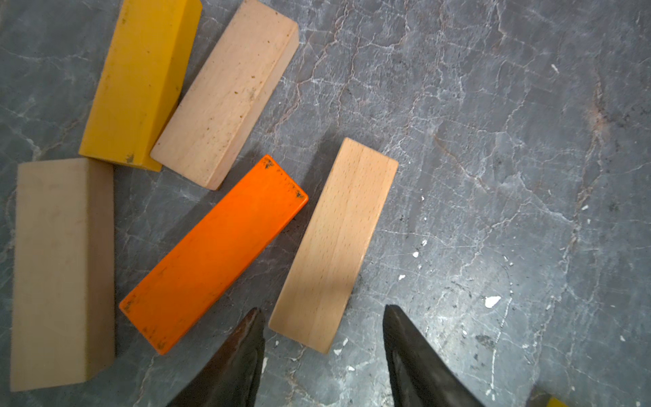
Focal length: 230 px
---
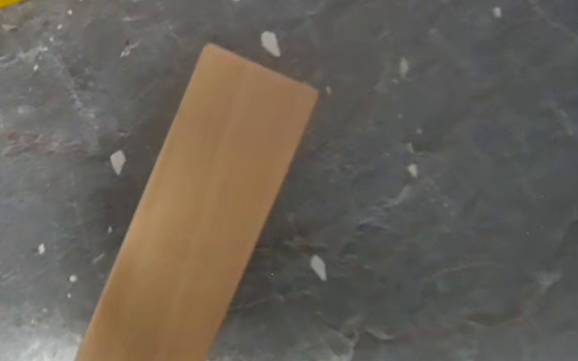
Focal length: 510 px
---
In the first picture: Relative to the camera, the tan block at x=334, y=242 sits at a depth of 10.4 cm.
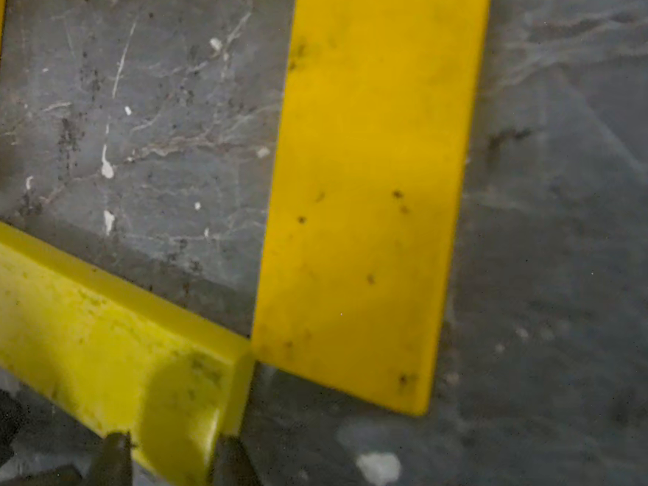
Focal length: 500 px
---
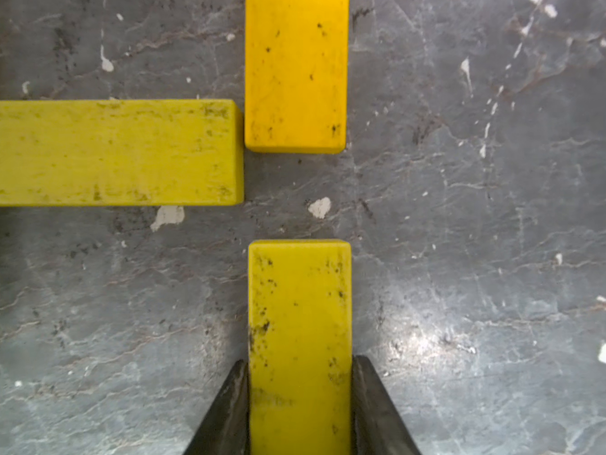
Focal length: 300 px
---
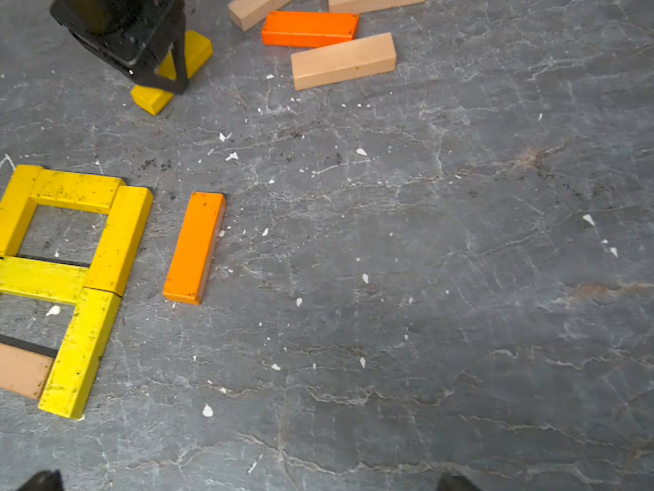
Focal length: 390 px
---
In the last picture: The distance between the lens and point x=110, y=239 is 30.3 cm.
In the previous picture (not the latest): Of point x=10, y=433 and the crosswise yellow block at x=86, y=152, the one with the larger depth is point x=10, y=433.
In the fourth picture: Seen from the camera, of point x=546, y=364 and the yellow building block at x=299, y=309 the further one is point x=546, y=364.
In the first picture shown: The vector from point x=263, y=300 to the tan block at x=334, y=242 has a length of 4.6 cm.
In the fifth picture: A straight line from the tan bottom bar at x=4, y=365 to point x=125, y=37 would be 25.0 cm long.
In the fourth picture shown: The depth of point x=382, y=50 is 9.7 cm.
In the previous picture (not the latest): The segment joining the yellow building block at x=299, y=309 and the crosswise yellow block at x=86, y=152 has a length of 7.5 cm.
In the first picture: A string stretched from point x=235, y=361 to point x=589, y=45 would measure 24.4 cm.
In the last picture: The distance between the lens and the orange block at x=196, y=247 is 29.6 cm.
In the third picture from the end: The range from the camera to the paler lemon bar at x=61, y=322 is 10.3 cm.
